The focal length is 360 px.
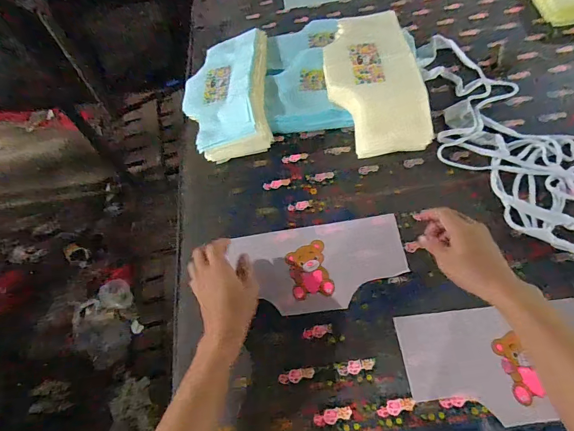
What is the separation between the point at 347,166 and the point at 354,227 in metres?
0.121

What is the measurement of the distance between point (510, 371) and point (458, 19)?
70.3 cm

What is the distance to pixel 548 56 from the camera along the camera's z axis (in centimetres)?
67.7

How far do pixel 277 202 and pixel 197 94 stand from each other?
11.60 inches

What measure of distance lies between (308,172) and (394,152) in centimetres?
15.2

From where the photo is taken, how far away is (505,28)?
738 millimetres

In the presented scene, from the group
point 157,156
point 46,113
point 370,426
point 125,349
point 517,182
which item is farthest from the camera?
point 46,113

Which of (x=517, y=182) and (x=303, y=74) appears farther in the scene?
(x=303, y=74)

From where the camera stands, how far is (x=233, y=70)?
72.1cm

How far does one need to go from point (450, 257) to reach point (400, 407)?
0.191m

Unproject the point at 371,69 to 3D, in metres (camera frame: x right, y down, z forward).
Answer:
(0.148, -0.255, 0.626)

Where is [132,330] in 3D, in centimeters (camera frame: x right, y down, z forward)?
(-61.7, 45.8, 147.3)

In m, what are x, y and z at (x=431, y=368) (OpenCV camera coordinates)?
(0.183, 0.192, 0.451)

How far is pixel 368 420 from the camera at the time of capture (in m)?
0.432

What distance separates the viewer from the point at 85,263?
62.78 inches

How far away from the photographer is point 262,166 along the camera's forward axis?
2.127 feet

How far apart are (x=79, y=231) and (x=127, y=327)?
1.612 ft

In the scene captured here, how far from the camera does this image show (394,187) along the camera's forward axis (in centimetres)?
59.2

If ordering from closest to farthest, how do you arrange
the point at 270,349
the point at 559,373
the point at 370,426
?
the point at 559,373 → the point at 370,426 → the point at 270,349

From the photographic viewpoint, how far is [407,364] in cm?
45.6

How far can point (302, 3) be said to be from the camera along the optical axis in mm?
891

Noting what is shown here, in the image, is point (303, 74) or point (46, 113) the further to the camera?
point (46, 113)

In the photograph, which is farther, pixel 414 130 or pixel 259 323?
pixel 414 130
